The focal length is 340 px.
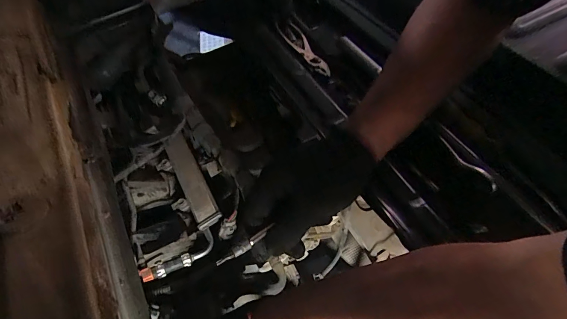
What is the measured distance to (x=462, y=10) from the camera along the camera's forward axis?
351mm

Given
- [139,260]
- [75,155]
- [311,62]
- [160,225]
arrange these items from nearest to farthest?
1. [75,155]
2. [139,260]
3. [160,225]
4. [311,62]

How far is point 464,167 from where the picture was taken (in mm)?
382

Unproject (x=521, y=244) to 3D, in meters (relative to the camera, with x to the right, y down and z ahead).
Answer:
(0.171, 0.061, 0.247)

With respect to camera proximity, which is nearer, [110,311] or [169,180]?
[110,311]

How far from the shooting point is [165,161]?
1.688 feet

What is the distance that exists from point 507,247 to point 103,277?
0.322 meters

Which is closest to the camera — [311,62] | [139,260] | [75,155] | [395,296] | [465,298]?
[465,298]

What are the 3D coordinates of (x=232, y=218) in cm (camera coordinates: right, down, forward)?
(-6.3, 7.3, 42.7)

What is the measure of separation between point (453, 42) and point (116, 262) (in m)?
0.419

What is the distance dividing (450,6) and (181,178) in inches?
15.13

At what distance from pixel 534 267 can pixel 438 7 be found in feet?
0.884

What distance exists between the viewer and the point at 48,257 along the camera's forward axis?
260mm

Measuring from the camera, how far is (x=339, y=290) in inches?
12.25

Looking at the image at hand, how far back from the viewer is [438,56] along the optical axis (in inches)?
14.23

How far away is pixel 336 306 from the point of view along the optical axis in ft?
0.979

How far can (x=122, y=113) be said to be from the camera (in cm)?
63.2

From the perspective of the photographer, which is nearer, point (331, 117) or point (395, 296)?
point (395, 296)

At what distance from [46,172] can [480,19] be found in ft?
1.468

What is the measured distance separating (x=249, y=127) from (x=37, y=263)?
31.3cm

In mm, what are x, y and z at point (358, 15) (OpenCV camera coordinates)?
(125, -241, 574)

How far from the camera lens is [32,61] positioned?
0.420m

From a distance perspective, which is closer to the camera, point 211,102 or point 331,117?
point 331,117
